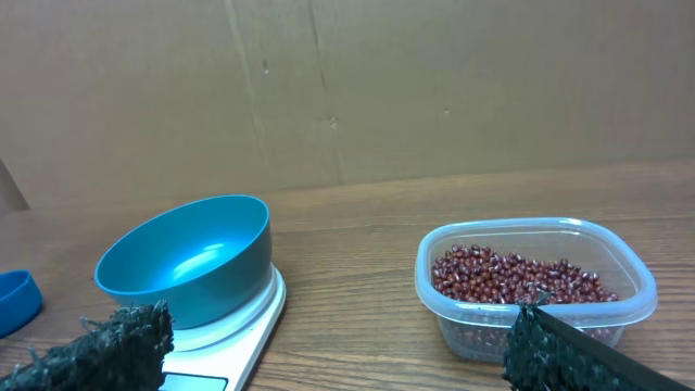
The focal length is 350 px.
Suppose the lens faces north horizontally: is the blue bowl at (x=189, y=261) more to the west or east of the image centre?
west
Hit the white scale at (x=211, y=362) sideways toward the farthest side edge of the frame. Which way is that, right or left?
right
